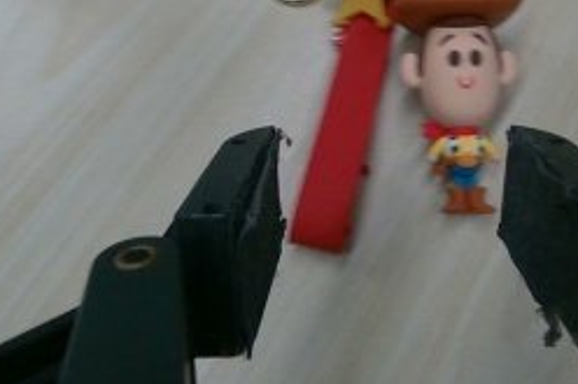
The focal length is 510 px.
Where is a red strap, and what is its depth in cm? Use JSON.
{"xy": [336, 168], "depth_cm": 15.3}
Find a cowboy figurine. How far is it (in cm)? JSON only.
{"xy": [460, 73], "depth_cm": 14.7}
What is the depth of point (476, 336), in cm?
14.5
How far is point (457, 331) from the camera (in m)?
0.145
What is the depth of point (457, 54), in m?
0.148
